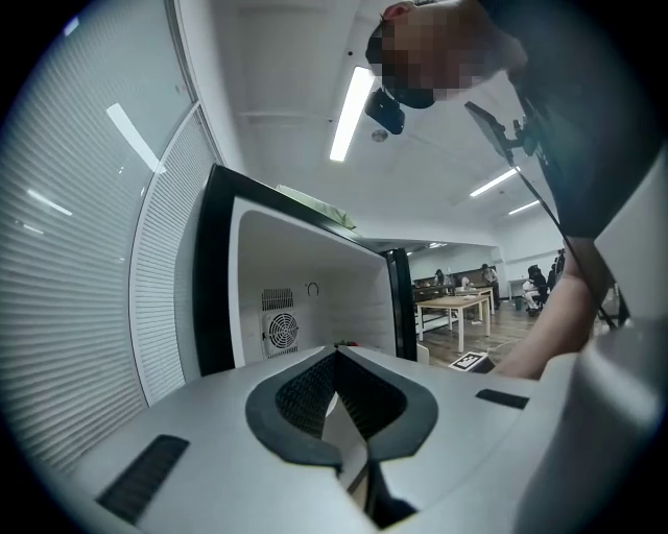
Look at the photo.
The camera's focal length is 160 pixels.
**What's the camera's distance to the fan grille located at (x=279, y=329), in cm? Say it as you would aloud.**
Thirty-four centimetres

**What's the camera's distance to the surface at (x=390, y=188), in cm? Say it as you would aloud.**
Three hundred thirty-four centimetres

**What's the camera's distance to the surface at (x=382, y=283), in cm? Say it as you would aloud.**
Forty centimetres

**What's the camera's distance to the surface at (x=208, y=262), in cm? Say it as you would aloud.**
Eight centimetres

**What's the camera's distance to the surface at (x=287, y=219), in cm? Say it as you would aloud.**
Fourteen centimetres

**What's the camera's distance to the surface at (x=359, y=214), in cm? Say it as you would aloud.**
Three hundred eleven centimetres

